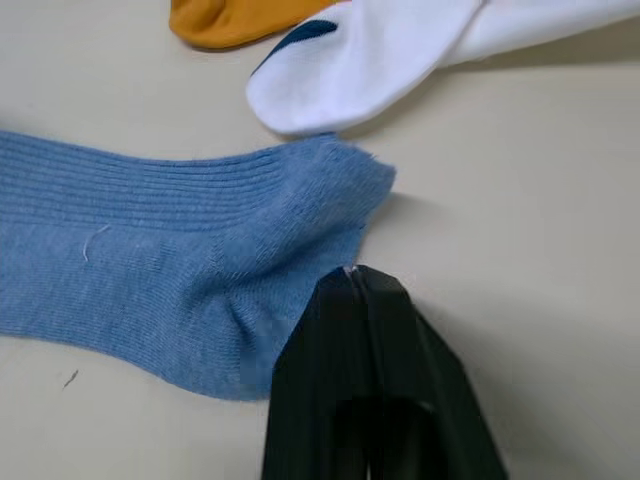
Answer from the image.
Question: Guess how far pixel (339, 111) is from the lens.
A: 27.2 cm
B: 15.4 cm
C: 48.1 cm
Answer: B

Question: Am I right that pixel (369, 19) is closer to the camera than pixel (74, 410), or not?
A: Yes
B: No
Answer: B

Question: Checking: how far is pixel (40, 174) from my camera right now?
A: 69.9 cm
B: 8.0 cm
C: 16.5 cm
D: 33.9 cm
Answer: C

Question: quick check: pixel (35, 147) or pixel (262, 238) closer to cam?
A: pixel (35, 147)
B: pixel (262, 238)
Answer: B

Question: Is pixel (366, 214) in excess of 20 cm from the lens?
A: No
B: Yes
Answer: A

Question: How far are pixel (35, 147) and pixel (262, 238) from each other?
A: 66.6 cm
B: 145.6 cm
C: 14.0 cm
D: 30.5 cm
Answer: C

